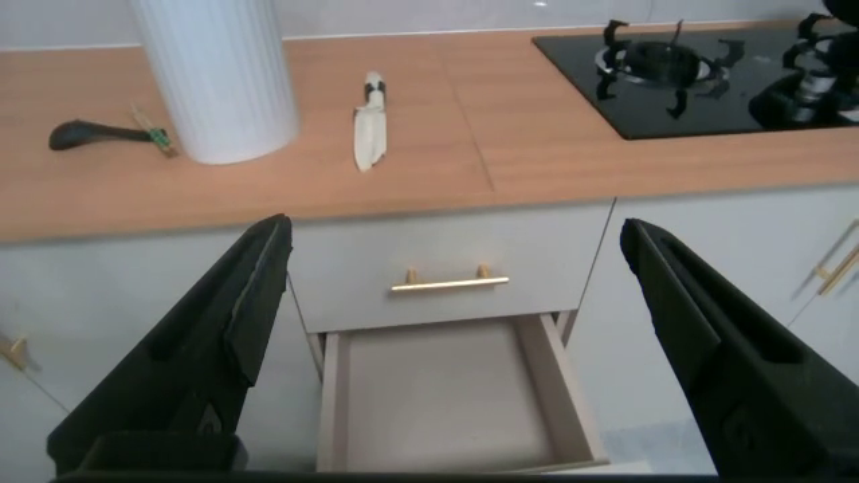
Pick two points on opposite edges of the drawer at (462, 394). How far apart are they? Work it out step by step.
Physical size ≈ 29.6 cm
Endpoints: (322, 398), (579, 392)
Apparent size = √((579 − 322)² + (398 − 392)²) = 257 px
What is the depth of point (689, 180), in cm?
41.8
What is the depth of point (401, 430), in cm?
58.2
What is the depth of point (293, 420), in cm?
67.4
